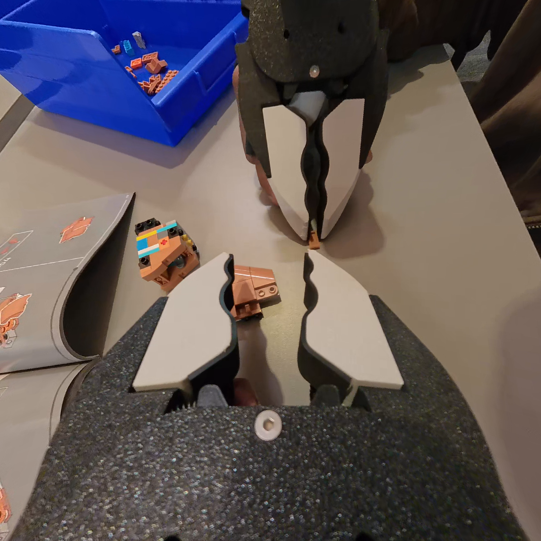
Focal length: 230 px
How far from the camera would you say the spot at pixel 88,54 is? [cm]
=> 18.2 cm
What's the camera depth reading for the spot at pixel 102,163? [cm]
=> 26.6 cm
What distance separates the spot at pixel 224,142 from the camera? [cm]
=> 25.2 cm
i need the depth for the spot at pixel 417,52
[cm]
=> 26.9 cm
